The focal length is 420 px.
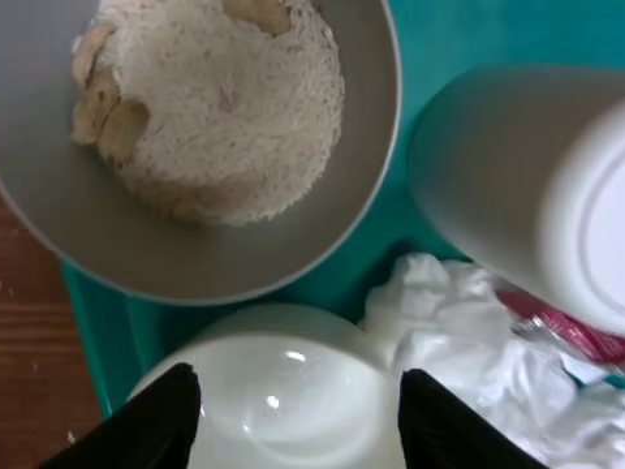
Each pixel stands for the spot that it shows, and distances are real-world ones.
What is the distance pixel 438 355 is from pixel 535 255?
2.69 inches

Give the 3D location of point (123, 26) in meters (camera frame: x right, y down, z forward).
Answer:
(-0.065, -0.071, 0.142)

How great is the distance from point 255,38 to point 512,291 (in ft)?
0.410

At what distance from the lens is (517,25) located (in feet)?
0.503

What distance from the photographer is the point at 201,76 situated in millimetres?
147

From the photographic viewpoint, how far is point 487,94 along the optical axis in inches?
5.40

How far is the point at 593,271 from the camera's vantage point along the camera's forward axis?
9.5 centimetres

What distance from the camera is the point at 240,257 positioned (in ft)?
0.503

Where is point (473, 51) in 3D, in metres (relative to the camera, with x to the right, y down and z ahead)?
(0.059, -0.067, 0.156)

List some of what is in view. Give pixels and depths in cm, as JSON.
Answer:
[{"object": "rice bowl", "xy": [13, 170], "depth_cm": 12.1}]

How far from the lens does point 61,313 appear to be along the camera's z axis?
188 millimetres

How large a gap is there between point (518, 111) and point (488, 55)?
0.051 meters

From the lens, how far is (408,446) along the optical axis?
0.297ft

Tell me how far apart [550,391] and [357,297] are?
84mm

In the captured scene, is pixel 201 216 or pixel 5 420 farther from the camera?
pixel 5 420

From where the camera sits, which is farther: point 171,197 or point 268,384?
point 268,384

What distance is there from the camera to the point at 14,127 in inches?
4.81

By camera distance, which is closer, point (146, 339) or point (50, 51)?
point (50, 51)
